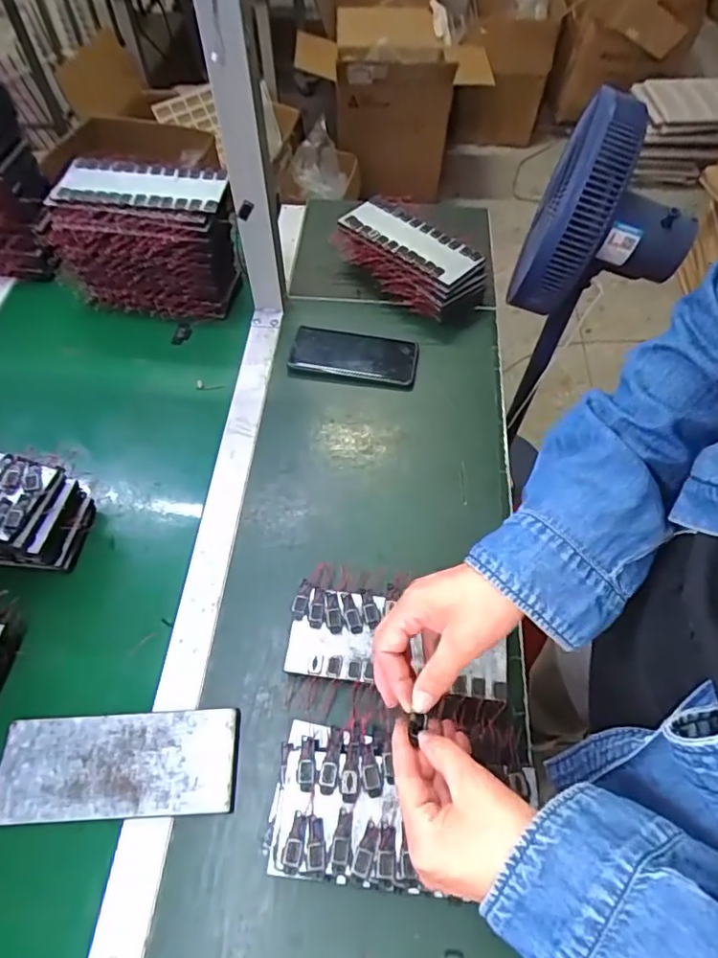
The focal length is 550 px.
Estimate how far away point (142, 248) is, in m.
0.68
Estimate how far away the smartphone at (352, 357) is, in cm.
72.6
